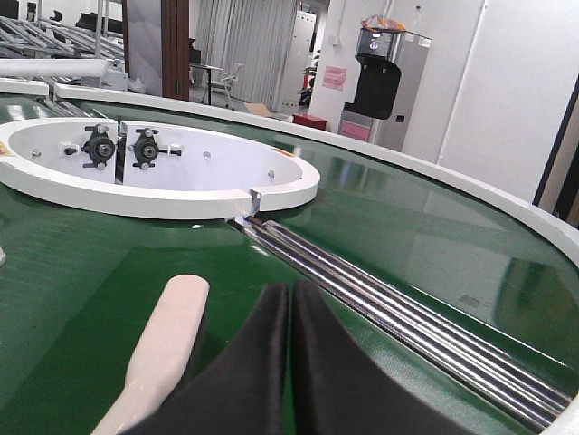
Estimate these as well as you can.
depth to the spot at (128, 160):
44.7in
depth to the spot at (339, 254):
26.8in
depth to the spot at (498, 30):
130.5in
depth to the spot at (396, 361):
17.4in
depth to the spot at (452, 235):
34.4in
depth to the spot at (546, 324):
22.9in
